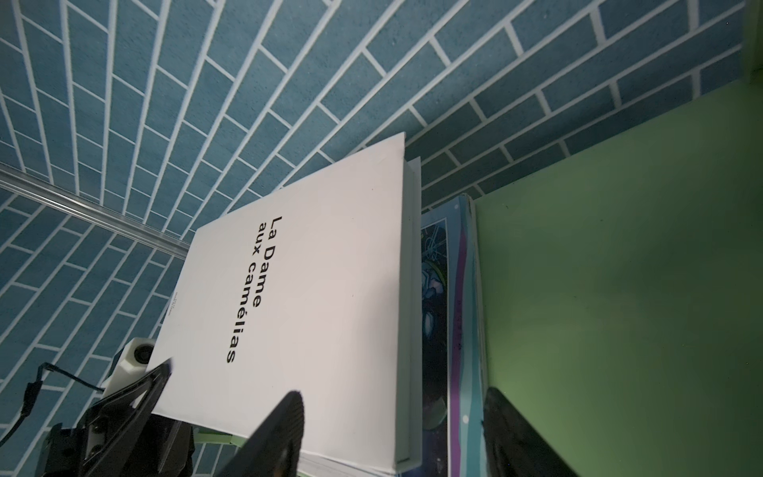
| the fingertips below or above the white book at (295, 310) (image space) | below |
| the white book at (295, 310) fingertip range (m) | 0.095 |
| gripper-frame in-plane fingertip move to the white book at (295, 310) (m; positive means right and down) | (-0.056, 0.020) |
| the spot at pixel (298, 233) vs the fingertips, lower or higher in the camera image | higher |
